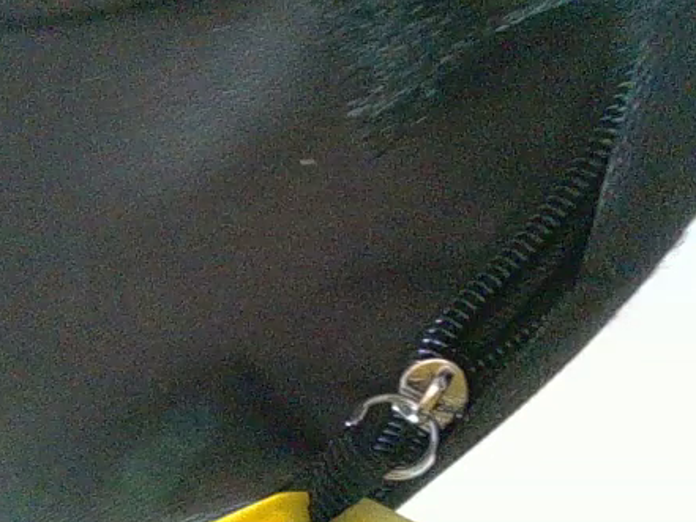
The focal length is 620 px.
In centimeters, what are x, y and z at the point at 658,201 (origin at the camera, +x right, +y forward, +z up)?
(6.7, 13.9, 1.3)

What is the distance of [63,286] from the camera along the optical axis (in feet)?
0.581

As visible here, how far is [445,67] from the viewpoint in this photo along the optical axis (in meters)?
0.140

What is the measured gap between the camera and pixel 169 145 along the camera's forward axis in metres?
0.162

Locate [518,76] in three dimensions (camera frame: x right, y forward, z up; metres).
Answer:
(0.037, 0.140, 0.040)

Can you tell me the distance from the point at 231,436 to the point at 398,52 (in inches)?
4.23

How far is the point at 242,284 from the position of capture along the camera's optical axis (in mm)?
163

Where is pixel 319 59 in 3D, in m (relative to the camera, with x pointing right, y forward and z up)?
(-0.007, 0.147, 0.047)

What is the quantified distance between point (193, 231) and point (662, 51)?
0.376 feet

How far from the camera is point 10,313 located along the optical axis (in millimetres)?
182

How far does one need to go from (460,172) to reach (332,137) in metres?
0.031

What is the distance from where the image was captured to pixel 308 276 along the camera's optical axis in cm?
15.7

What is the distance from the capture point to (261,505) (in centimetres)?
8.2

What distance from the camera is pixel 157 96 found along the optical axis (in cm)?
16.1

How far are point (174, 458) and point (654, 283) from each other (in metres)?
0.135

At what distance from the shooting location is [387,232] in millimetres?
147

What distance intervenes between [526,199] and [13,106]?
0.462 ft
